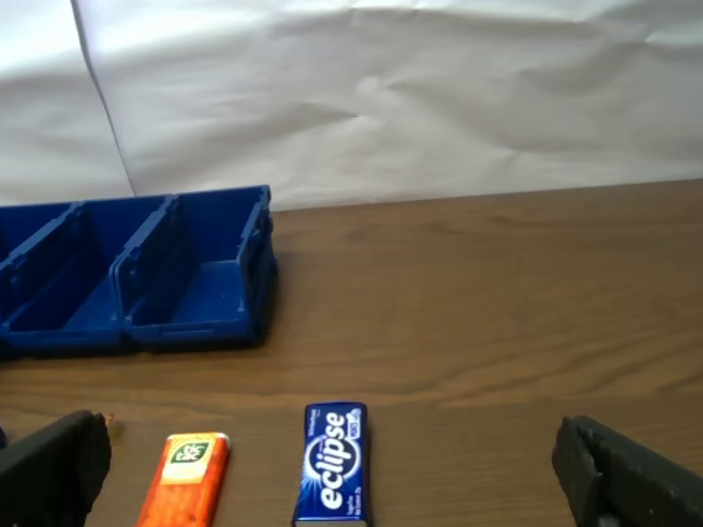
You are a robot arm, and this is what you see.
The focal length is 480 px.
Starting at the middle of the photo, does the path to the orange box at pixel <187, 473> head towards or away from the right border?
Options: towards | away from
away from

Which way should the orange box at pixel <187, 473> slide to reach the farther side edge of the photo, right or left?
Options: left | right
right

